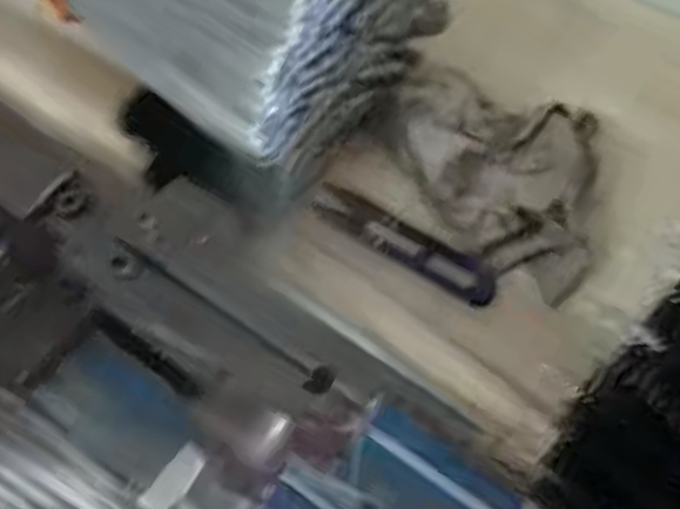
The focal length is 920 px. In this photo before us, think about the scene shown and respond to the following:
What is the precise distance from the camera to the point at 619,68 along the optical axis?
0.635 metres

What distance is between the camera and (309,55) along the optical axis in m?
0.461

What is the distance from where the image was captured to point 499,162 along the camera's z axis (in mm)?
516

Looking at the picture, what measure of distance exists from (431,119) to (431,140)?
0.46 inches

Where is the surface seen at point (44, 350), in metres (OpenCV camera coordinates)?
(-0.141, 0.046, 0.433)

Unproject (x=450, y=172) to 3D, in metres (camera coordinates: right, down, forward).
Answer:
(0.061, -0.045, 0.511)

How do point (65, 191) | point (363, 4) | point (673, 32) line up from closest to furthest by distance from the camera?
point (65, 191) → point (363, 4) → point (673, 32)

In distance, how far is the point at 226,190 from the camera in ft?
1.639

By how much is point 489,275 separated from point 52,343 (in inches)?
9.12

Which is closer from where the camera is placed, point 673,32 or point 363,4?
point 363,4

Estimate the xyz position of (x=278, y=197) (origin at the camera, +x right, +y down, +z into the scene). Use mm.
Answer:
(-34, -32, 512)

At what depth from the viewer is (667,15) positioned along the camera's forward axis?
619 millimetres

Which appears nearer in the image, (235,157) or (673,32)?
(235,157)

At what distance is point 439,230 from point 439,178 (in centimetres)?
2.9

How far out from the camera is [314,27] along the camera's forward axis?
17.87 inches

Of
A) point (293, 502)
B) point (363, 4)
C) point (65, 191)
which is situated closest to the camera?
point (65, 191)

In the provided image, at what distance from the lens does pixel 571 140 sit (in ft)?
1.676

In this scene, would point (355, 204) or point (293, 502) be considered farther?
point (355, 204)

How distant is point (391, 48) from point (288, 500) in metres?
0.266

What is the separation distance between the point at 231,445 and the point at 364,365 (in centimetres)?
18.3

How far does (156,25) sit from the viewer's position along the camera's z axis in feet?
1.695

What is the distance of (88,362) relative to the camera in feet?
1.437

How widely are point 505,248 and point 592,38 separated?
0.702 ft
